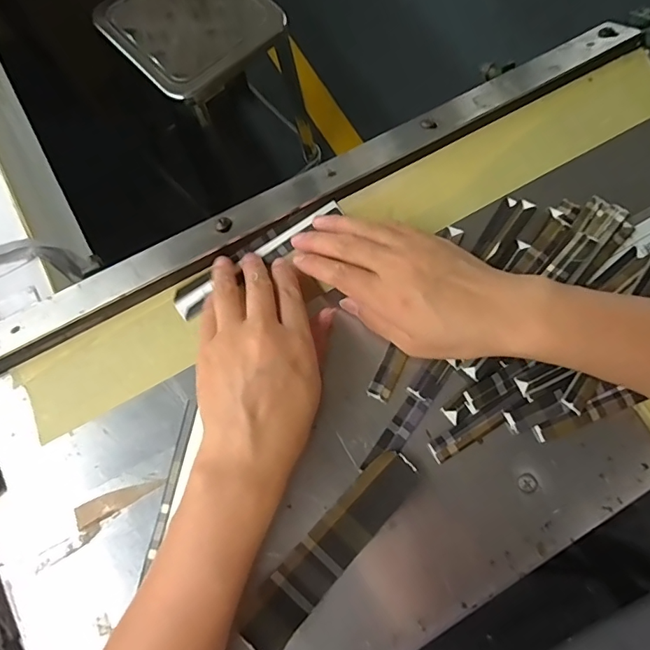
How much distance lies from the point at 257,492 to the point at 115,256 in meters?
1.299

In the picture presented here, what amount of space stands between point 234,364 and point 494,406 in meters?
0.178

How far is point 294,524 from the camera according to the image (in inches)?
12.25

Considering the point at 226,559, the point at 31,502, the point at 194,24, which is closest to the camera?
the point at 226,559

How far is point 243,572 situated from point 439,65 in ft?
5.013

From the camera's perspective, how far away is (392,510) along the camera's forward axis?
310mm

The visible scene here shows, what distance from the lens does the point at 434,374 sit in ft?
1.090

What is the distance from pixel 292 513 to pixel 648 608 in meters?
0.209

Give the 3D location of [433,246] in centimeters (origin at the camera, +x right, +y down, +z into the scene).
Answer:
(7.2, -5.2, 31.8)

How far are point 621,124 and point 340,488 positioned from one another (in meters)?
0.365

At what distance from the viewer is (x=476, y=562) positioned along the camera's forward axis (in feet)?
0.991

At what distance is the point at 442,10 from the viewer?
1356 millimetres

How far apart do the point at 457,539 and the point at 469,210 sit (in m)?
0.242

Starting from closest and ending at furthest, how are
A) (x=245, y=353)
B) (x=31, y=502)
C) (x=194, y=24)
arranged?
(x=245, y=353), (x=31, y=502), (x=194, y=24)

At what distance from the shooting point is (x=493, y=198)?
0.377m

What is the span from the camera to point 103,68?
1.254 m

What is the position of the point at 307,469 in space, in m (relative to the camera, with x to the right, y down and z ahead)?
(-0.011, 0.097, 0.321)

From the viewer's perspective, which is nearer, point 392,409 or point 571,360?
point 571,360

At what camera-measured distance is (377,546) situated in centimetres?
30.6

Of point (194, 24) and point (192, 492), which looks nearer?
point (192, 492)

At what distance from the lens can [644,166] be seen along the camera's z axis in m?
0.380

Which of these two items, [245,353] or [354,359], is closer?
[245,353]

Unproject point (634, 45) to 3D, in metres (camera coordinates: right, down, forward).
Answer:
(0.266, -0.240, 0.407)
